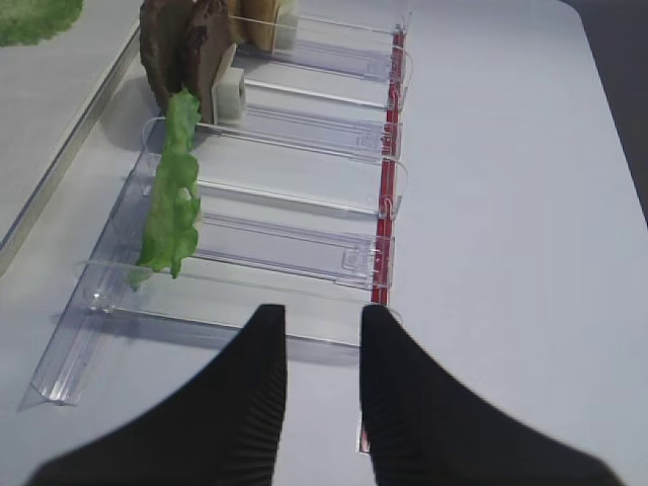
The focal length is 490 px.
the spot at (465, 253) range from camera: 13 in
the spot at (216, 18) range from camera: 13 in
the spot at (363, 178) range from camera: 15 in
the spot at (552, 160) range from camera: 16 in
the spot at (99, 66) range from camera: 15 in
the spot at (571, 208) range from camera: 15 in
